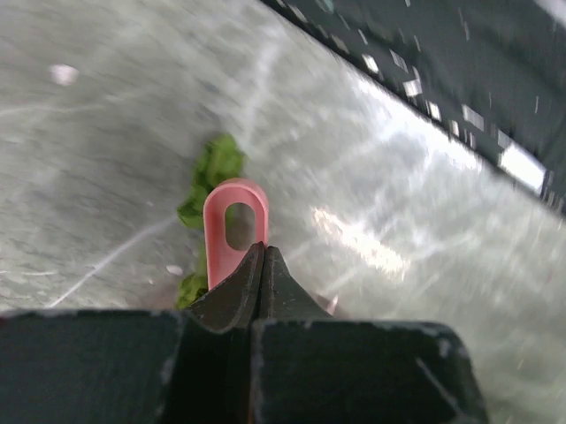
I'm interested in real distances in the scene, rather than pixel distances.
I'm wondering how far the spot at pixel <188, 89> is from the spot at pixel <412, 103>.
Answer: ~0.105 m
I'm wondering how far the spot at pixel <558, 155> is from the spot at pixel <424, 241>.
Answer: ~0.077 m
I'm wondering how far the spot at pixel <88, 218> is from the spot at pixel <510, 410>.
Answer: ~0.280 m
Taking 0.36 m as the threshold, is the spot at pixel <558, 155> beyond it from the camera?
Answer: No
